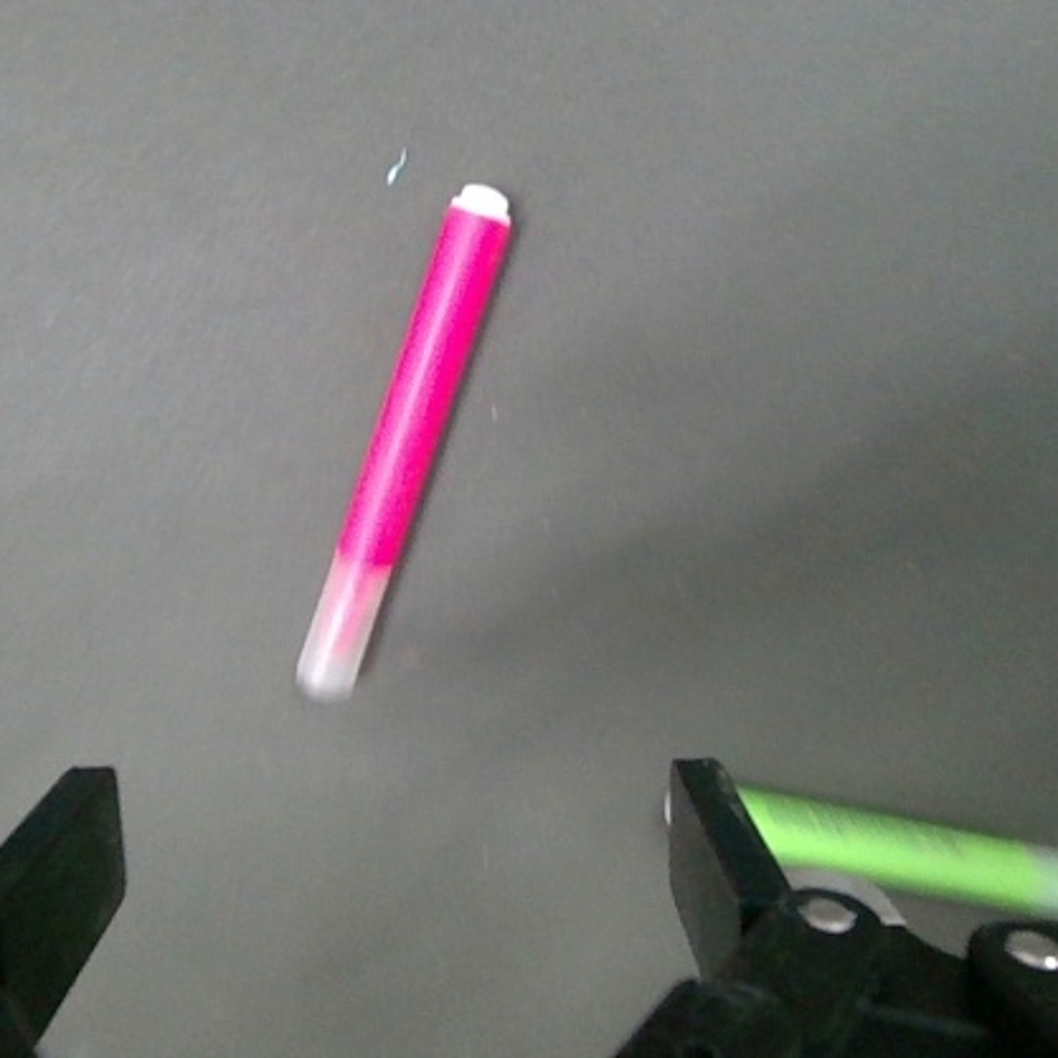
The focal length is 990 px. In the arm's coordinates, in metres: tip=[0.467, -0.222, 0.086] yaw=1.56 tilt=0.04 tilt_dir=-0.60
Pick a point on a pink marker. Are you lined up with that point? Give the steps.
Pink marker: at (468, 257)
Going straight down, the gripper lands at: (432, 648)
Offset right in the image ≈ 0.012 m
Offset up in the image ≈ 0.101 m
Image right, in the arm's axes = (cos(yaw), sin(yaw)) = (cos(1.56), sin(1.56)) = (0.011, 1.000)
Image up, in the arm's axes = (-sin(yaw), cos(yaw)) = (-1.000, 0.011)
Move = offset right · image right + offset up · image up = 0.012 · (0.011, 1.000) + 0.101 · (-1.000, 0.011) = (-0.101, 0.013) m
Goal = tip + move = (0.467, -0.222) + (-0.101, 0.013) = (0.366, -0.209) m
Length of the move = √((-0.101)² + 0.013²) = 0.102 m
Lined up (within 0.02 m)? 0.102 ≥ 0.02, so no
